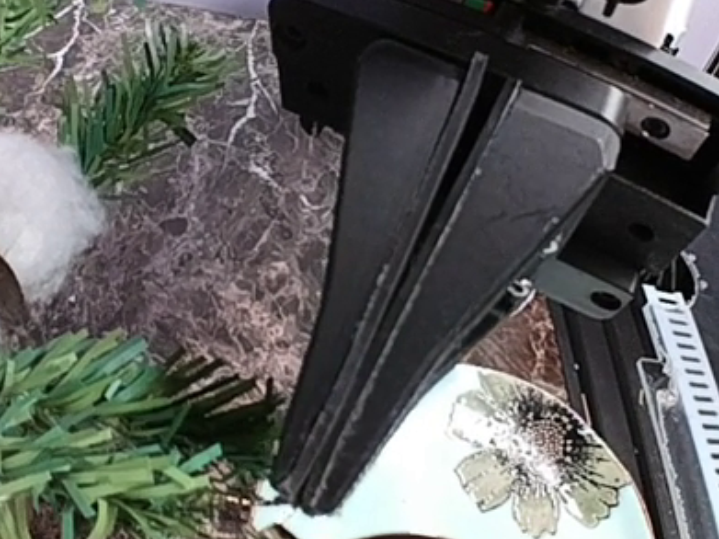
closer to viewer the spot at (x=194, y=409) vs the spot at (x=142, y=479) = The spot at (x=142, y=479).
closer to viewer the spot at (x=32, y=188) vs the spot at (x=190, y=98) = The spot at (x=32, y=188).
closer to viewer the spot at (x=650, y=495) vs the spot at (x=85, y=354) = The spot at (x=85, y=354).
the spot at (x=598, y=468) range from camera = 12 inches.
